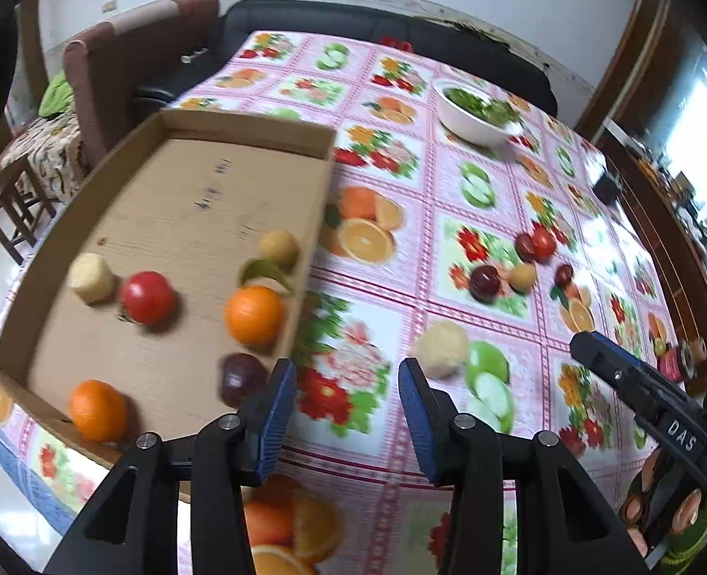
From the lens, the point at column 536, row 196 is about thirty-three centimetres away.
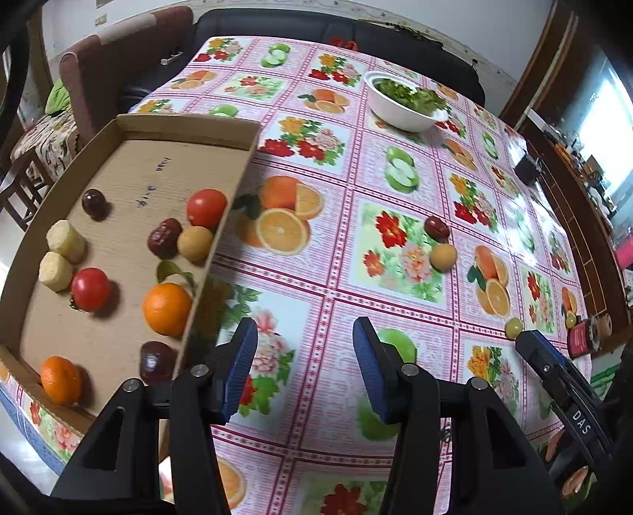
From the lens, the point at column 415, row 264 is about twenty-one centimetres away.
